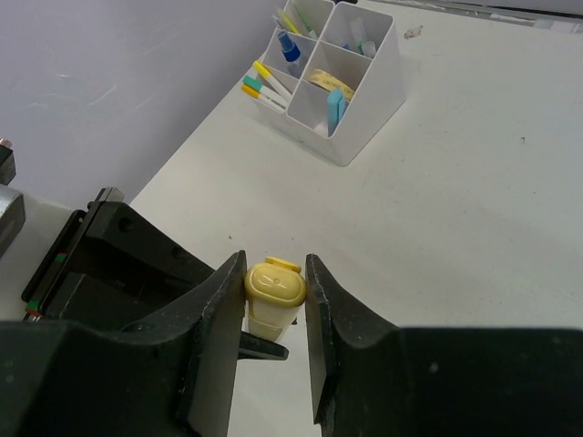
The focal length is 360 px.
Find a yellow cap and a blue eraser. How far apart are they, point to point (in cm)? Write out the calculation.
Yellow cap: at (274, 287), depth: about 12.7 cm
Blue eraser: at (335, 105), depth: about 42.2 cm
Offset across the image: about 17.3 cm
Depth offset = 42.2 - 12.7 = 29.5 cm
Straight-line distance = sqrt(offset across the image^2 + depth offset^2) = sqrt(17.3^2 + 29.5^2) = 34.2 cm
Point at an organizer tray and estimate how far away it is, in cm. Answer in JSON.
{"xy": [369, 105], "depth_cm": 46.0}
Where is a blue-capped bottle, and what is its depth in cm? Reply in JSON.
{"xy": [289, 47], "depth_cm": 49.9}
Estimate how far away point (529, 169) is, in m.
0.405
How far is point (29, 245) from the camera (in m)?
0.161
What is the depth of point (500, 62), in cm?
48.2
